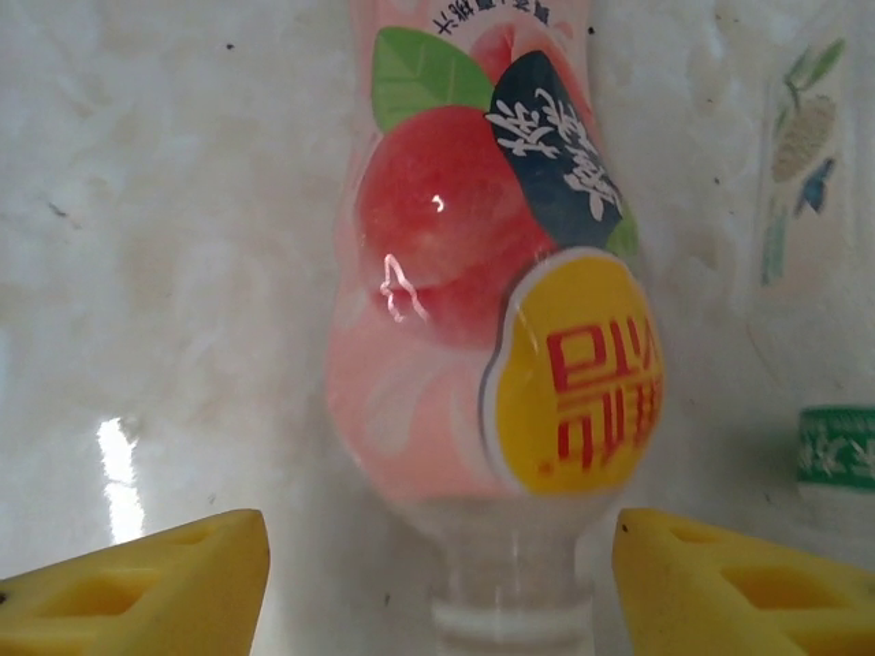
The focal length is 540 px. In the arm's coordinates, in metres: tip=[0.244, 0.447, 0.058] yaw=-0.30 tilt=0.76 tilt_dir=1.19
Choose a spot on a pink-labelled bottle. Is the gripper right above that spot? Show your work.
Pink-labelled bottle: at (450, 272)
Where the gripper would land: (441, 536)
Gap right in the picture ≈ 0.000 m
Gap up in the picture ≈ 0.042 m
Picture right, in the arm's axes = (cos(yaw), sin(yaw)) = (cos(-0.30), sin(-0.30)) = (0.955, -0.296)
Picture up, in the arm's axes = (-sin(yaw), cos(yaw)) = (0.296, 0.955)
Move = gap right × picture right + gap up × picture up = 0.000 × (0.955, -0.296) + 0.042 × (0.296, 0.955) = (0.012, 0.040) m
New position = tip + move = (0.244, 0.447) + (0.012, 0.040) = (0.256, 0.487) m
Distance to move = √(0.012² + 0.040²) = 0.042 m
Lined up (within 0.02 m)? 0.042 ≥ 0.02, so no
